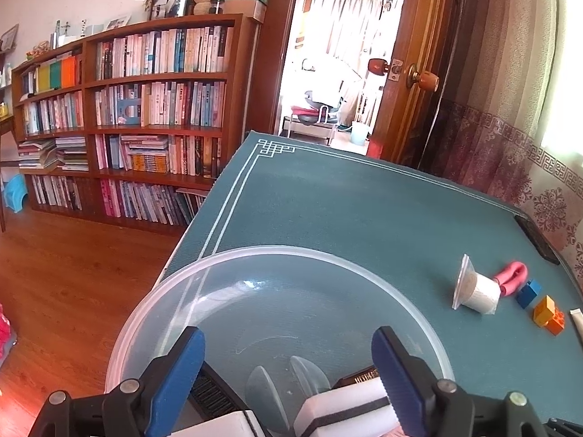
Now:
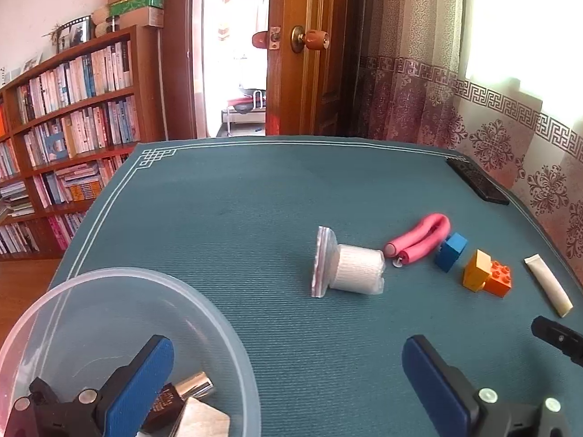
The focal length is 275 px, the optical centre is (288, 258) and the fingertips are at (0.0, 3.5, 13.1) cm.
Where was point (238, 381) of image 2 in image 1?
[439, 369]
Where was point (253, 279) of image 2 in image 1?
[405, 284]
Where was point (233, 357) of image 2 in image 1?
[433, 348]
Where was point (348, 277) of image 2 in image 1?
[479, 297]
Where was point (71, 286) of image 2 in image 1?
[245, 256]
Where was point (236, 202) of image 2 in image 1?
[369, 214]
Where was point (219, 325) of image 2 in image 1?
[419, 320]
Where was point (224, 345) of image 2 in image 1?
[425, 337]
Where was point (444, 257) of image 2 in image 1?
[524, 297]
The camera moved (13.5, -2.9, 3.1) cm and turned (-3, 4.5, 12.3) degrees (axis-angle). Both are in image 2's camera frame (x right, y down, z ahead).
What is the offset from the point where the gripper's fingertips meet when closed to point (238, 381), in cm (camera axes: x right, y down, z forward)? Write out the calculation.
Match in image 1: (439, 369)
Lens distortion: too large to triangulate
Estimated depth ≈ 14.4 cm
Right of the camera ≈ -2.8 cm
Down from the camera ≈ 7.1 cm
Offset = (right, down, depth) − fingertips = (-2.8, 7.1, 14.4) − (0.0, 3.5, 13.1) = (-2.8, 3.6, 1.3) cm
Between the fingers? no
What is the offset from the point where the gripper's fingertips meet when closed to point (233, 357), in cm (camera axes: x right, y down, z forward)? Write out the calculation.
Match in image 1: (433, 348)
Lens distortion: too large to triangulate
Estimated depth ≈ 15.5 cm
Right of the camera ≈ -3.3 cm
Down from the camera ≈ 5.9 cm
Offset = (right, down, depth) − fingertips = (-3.3, 5.9, 15.5) − (0.0, 3.5, 13.1) = (-3.3, 2.4, 2.4) cm
Between the fingers? no
